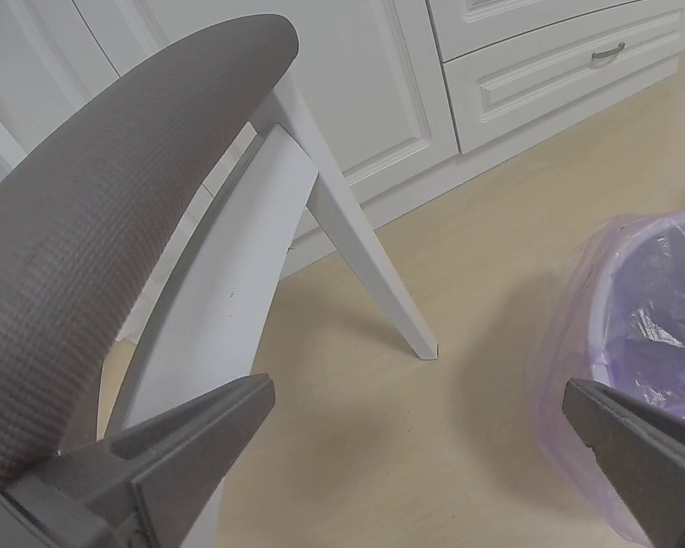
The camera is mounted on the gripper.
Question: Does pixel x=621, y=186 lie farther from the camera than pixel x=510, y=431? Write 1 for yes and 0 for no.
Answer: 1

Question: Pixel x=553, y=193 is less than 100 centimeters from camera, true? Write 1 for yes and 0 for no.
Answer: 1

Question: Tell me: pixel x=543, y=183 or pixel x=365, y=77, which is nearer the camera?
Answer: pixel x=365, y=77

Question: What's the depth of pixel x=636, y=203 in this frame?
Answer: ~40.2 centimeters

Question: What's the distance from my viewpoint to pixel x=335, y=131?
Answer: ~45.1 centimeters

